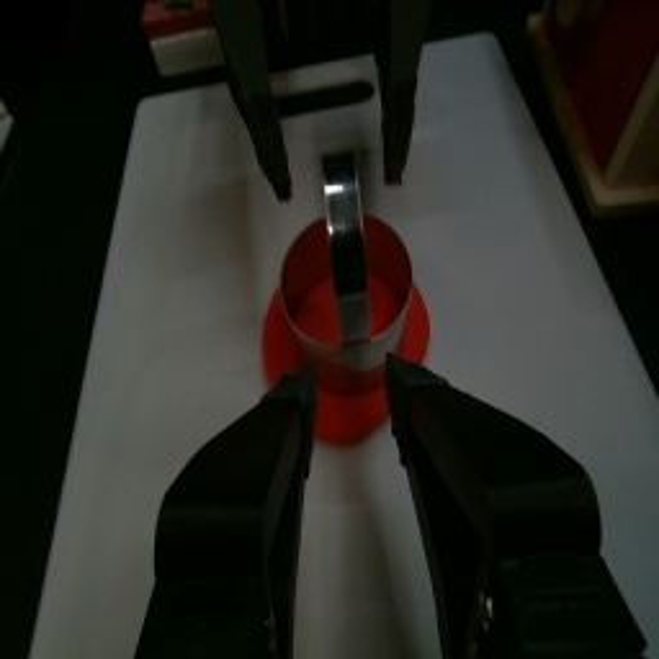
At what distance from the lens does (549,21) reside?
280 millimetres

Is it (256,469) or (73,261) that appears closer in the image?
(256,469)

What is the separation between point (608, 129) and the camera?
0.731 ft

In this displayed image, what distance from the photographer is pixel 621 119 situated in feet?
0.698

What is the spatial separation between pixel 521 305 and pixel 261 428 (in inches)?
6.36

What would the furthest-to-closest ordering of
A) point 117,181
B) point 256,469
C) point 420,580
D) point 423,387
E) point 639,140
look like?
point 117,181 > point 639,140 > point 420,580 > point 423,387 > point 256,469

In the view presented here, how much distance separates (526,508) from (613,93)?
0.226 metres

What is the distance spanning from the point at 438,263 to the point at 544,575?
0.165 metres

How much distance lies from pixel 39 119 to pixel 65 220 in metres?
0.100

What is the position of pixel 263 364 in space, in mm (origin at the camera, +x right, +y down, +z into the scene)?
(-32, 13, 205)

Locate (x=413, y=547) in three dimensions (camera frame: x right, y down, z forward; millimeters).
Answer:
(35, 66, 164)

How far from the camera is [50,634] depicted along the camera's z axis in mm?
163

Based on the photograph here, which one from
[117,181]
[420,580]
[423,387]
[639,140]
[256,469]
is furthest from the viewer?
[117,181]

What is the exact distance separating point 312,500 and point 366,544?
0.027 m

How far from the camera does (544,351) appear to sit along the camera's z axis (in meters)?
0.194

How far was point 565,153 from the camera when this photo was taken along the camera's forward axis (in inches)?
9.76

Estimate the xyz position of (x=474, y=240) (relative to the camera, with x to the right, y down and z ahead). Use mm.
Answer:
(83, -38, 226)

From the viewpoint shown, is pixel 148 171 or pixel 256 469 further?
pixel 148 171

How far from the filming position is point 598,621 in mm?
64

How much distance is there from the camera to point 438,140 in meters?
0.262

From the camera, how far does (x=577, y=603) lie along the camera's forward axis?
65 millimetres

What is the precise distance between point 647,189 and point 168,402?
0.892 ft

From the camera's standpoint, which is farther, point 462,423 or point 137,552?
point 137,552
